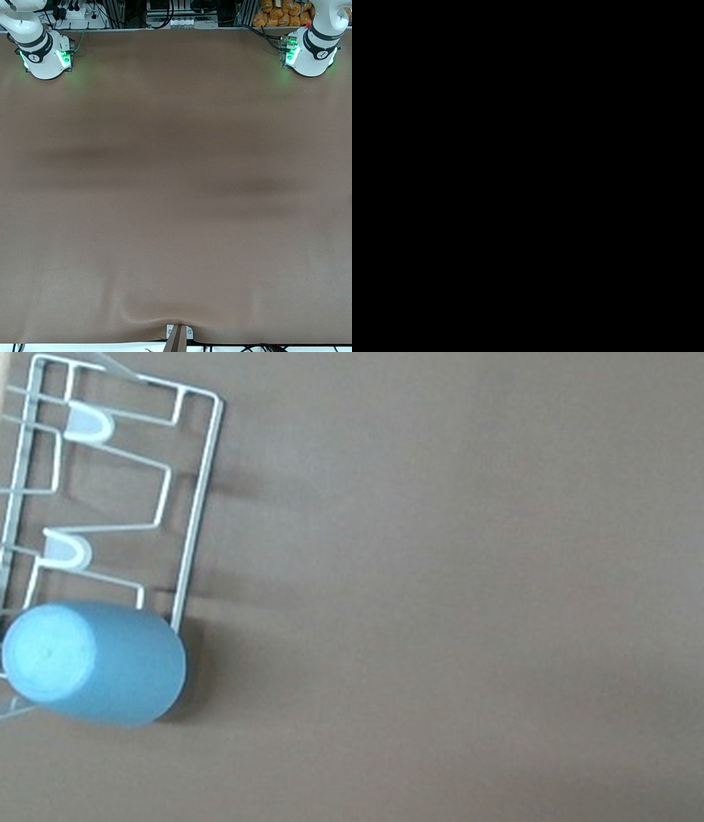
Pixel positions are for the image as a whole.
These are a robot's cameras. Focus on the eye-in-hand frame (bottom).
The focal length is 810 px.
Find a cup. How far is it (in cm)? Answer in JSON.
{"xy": [99, 667], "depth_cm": 43.6}
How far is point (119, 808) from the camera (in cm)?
59.6
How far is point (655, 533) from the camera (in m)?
0.586
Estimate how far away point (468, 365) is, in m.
0.574
